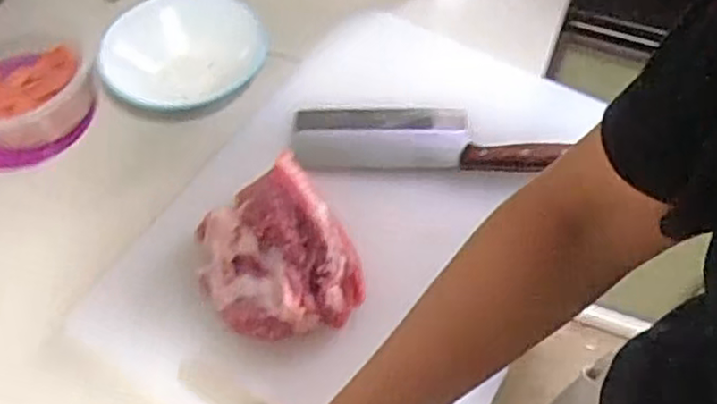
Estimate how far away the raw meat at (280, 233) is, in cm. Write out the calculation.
Endpoints: (241, 189), (338, 328)
True span: about 15.2 cm
Span in the image = sqrt((338 - 241)^2 + (328 - 189)^2) = 169 px
Focal length: about 690 px
Depth = focal length * true span / span in the image = 690 * 15.2 / 169 = 62.1 cm
